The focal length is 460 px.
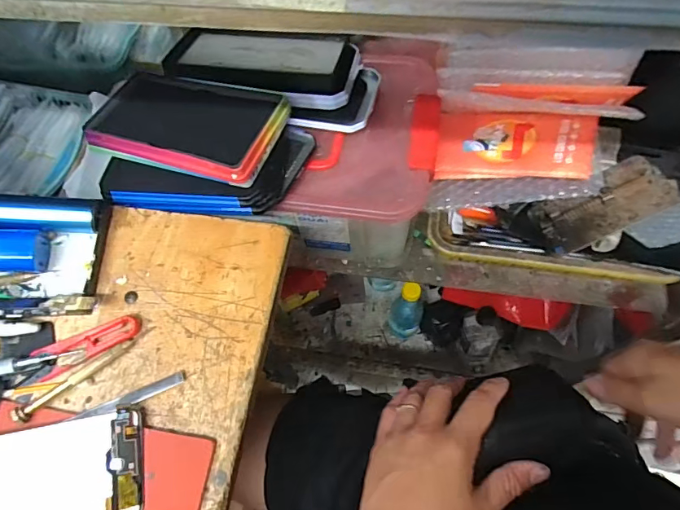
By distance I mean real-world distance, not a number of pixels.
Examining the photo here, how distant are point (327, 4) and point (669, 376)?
345 millimetres

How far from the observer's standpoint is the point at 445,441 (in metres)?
0.346

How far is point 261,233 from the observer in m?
0.391

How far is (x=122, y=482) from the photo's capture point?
11.76 inches

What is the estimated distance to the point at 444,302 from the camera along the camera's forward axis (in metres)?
0.864

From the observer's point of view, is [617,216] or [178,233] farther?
[617,216]

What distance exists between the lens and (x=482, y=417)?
0.358 meters

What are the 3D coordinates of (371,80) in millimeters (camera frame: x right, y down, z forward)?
(33, -186, 486)

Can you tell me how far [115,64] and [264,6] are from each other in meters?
0.506

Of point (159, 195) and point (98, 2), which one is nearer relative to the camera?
point (98, 2)

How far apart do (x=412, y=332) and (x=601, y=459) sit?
558 mm

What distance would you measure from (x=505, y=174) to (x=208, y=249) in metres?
0.307

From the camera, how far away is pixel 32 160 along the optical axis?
54.1cm

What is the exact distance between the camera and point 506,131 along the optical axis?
492 mm

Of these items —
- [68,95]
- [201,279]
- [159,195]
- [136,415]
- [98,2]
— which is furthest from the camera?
[68,95]

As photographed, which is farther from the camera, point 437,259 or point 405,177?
point 437,259

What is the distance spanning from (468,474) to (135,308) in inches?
11.29

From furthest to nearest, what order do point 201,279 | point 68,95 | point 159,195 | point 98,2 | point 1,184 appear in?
1. point 68,95
2. point 1,184
3. point 159,195
4. point 201,279
5. point 98,2

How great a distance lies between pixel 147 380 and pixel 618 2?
360 millimetres

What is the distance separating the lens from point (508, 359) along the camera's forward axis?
912 millimetres

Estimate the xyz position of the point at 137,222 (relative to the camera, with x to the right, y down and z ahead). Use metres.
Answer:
(-0.181, -0.029, 0.400)

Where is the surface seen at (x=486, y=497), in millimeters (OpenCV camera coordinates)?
(106, 177, 336)

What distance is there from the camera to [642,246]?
45.1cm
